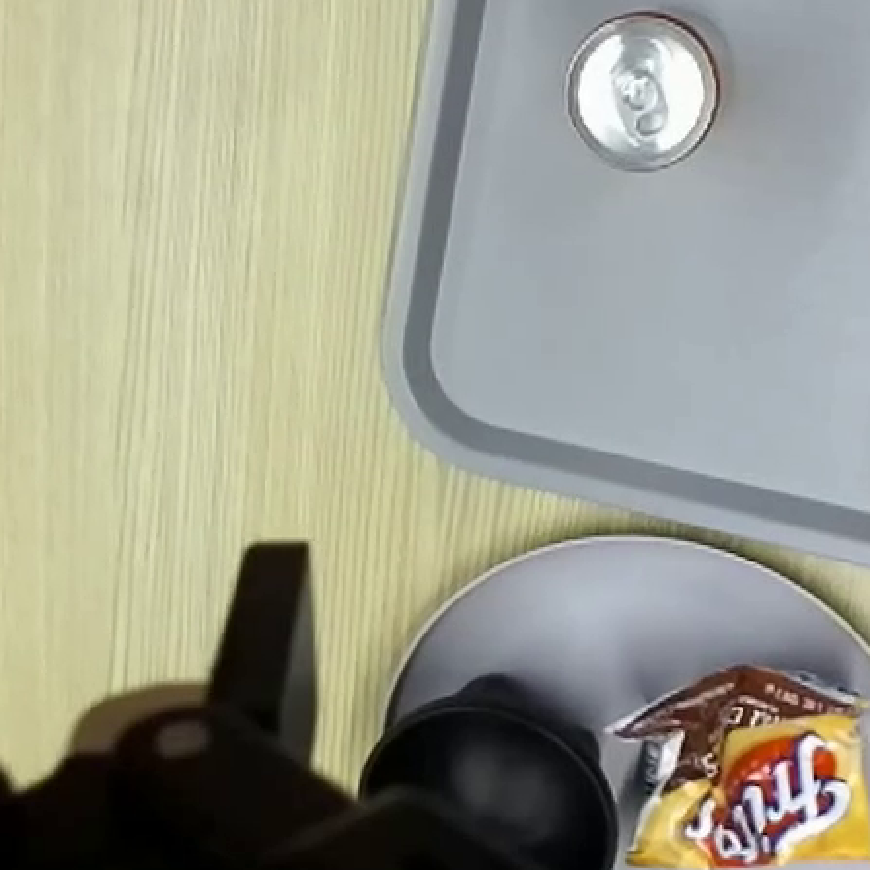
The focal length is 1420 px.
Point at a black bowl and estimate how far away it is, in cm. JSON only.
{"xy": [481, 752], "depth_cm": 69.5}
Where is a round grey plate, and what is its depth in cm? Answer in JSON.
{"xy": [612, 616], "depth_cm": 67.8}
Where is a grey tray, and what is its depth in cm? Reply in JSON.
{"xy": [680, 333], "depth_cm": 63.4}
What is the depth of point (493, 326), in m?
0.65
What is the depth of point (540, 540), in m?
0.68
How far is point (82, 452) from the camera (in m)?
0.73
